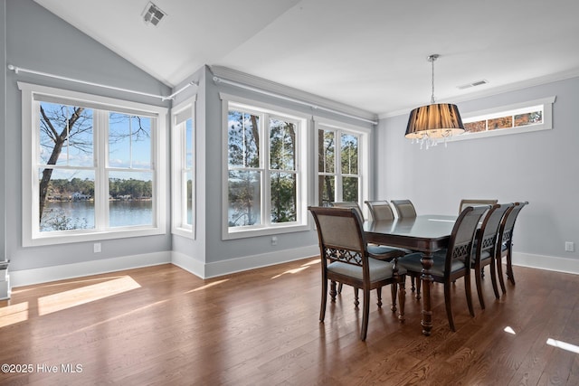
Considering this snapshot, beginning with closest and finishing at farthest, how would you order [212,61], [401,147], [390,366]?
[390,366]
[212,61]
[401,147]

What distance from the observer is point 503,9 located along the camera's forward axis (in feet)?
8.65

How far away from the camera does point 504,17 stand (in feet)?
9.04

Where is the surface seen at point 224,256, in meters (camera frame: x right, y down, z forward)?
(-0.83, 0.81, 3.94)

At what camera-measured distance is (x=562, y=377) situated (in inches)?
69.1

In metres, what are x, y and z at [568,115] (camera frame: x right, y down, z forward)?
(3.66, -1.02, 4.03)

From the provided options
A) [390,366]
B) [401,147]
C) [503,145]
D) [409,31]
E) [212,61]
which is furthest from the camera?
[401,147]

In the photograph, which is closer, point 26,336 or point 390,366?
point 390,366

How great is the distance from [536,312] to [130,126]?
5044mm

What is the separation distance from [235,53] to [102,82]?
1851 millimetres

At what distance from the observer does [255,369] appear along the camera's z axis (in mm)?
1837

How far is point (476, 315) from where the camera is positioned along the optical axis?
263 centimetres

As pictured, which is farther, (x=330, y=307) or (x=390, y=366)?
(x=330, y=307)

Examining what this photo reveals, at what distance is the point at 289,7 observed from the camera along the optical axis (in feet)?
8.80

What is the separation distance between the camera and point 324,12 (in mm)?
2715

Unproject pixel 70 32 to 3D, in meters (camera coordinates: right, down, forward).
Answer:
(-2.68, -1.96, 3.75)

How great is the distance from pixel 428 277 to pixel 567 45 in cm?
312

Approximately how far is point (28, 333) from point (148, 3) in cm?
304

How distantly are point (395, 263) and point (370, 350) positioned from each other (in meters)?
0.68

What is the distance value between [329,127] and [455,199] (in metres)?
2.41

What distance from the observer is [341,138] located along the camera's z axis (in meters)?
5.67

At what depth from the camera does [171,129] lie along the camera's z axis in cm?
454
